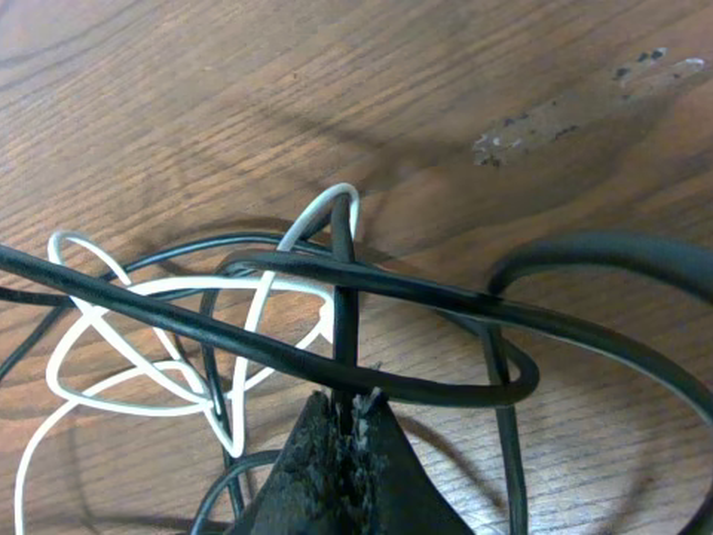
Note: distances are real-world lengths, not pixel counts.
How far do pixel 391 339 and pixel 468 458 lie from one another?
0.164ft

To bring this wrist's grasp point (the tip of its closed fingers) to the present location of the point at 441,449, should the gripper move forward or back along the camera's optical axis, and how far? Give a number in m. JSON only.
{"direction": "forward", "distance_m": 0.080}

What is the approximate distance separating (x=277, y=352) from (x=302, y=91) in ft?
0.525

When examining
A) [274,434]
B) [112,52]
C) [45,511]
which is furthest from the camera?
[112,52]

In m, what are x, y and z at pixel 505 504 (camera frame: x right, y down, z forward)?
(0.051, 0.081, 0.166)

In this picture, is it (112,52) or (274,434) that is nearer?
(274,434)

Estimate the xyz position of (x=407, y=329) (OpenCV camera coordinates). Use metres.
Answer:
(0.019, 0.024, 0.186)

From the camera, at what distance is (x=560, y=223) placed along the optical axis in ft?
0.577

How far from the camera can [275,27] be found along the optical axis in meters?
0.229

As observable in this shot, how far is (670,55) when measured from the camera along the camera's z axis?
0.175 meters

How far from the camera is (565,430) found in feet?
0.539

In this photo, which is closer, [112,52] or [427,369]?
[427,369]

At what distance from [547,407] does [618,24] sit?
5.65 inches

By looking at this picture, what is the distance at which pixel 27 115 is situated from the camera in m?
0.273

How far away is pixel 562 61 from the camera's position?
0.186 metres

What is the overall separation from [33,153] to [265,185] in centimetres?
15.4

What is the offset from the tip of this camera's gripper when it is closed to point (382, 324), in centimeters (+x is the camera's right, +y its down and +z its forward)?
(1.4, -1.2, 9.4)

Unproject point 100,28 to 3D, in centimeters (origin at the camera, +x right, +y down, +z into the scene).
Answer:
(-14.7, -13.6, 26.7)

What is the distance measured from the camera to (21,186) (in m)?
0.264

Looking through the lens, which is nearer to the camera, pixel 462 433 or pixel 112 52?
pixel 462 433

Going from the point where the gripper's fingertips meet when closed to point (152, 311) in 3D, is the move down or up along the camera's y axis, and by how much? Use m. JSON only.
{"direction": "up", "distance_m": 0.026}

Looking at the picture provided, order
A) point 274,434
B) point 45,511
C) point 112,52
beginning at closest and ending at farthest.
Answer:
point 274,434 → point 45,511 → point 112,52

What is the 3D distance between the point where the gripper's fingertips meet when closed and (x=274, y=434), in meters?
0.109

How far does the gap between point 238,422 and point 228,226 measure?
8.6 centimetres

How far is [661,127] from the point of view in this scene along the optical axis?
0.172m

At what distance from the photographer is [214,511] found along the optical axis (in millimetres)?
196

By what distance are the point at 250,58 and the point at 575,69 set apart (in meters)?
0.145
